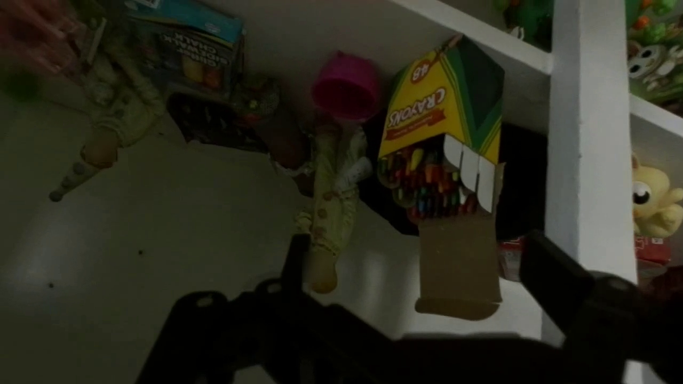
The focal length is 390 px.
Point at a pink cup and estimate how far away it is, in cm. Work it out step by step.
Pixel: (344, 91)
Edge pixels: (317, 77), (379, 97)
Span in the image = sqrt((379 - 317)**2 + (97 - 77)**2) = 65 px
Actual span ~ 5.4 cm
Depth = focal length * actual span / span in the image = 390 * 5.4 / 65 = 32.4 cm
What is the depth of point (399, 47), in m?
0.31
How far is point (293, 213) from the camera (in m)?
0.61
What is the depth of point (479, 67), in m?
0.29
